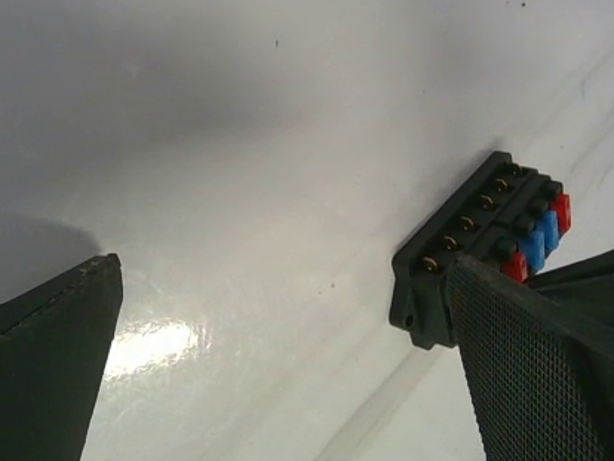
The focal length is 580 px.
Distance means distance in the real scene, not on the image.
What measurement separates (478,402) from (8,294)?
0.11m

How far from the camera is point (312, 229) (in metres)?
0.21

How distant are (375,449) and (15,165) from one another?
0.21 meters

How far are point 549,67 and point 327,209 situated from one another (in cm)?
18.9

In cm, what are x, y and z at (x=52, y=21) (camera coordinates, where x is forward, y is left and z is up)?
(13.0, 6.0, 4.9)

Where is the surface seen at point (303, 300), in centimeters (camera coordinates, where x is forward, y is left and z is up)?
(21.4, 0.2, -2.5)

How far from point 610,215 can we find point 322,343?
0.32m

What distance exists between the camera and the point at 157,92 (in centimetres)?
15.4

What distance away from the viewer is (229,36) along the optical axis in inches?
6.55

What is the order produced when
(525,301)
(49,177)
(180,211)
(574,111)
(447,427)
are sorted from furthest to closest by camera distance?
1. (574,111)
2. (447,427)
3. (180,211)
4. (49,177)
5. (525,301)

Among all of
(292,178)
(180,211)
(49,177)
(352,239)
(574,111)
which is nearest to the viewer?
(49,177)

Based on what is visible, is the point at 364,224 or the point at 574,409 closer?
the point at 574,409

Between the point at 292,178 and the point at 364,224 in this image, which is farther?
the point at 364,224

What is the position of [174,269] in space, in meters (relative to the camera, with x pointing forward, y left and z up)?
(0.170, 0.039, -0.011)

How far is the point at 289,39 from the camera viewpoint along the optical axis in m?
0.18

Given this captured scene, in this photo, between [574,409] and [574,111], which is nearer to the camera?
[574,409]

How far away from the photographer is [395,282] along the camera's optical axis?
0.833 ft

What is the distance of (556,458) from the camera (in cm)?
9.3

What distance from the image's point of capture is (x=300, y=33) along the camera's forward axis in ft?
0.61

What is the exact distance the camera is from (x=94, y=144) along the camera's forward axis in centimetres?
14.4

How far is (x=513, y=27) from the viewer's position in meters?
0.29

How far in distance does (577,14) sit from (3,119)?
0.33 metres

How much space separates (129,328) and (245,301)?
4.2cm
